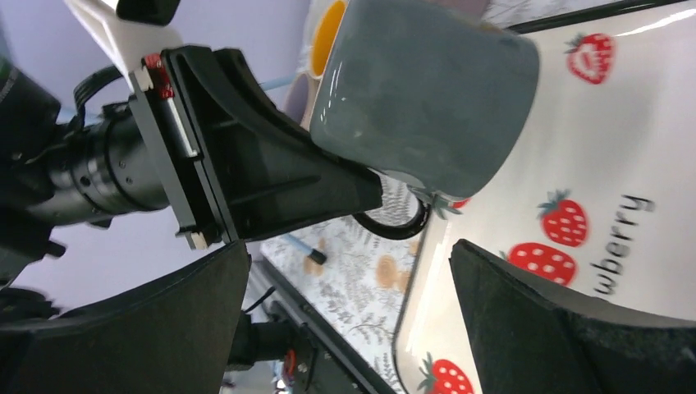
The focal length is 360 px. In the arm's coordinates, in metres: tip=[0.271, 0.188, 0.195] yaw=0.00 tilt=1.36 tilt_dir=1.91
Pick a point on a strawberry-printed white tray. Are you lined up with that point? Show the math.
Strawberry-printed white tray: at (583, 208)
Where the gripper would land if lowered vertically: (579, 269)
Offset right in the picture: about 0.011 m
Offset up in the picture: about 0.041 m
Picture right, in the arm's axes = (cos(yaw), sin(yaw)) = (cos(0.00), sin(0.00)) = (1.000, 0.000)
Picture up, in the arm's axes = (-sin(yaw), cos(yaw)) = (0.000, 1.000)
Move = offset right * picture right + offset up * picture up = 0.011 * (1.000, 0.000) + 0.041 * (0.000, 1.000) = (0.011, 0.041) m
Target = tip + move = (0.271, 0.188) + (0.011, 0.041) = (0.282, 0.229) m
Distance to move = sqrt(0.011^2 + 0.041^2) = 0.042 m
Lined up (within 0.02 m)? 0.042 >= 0.02, so no
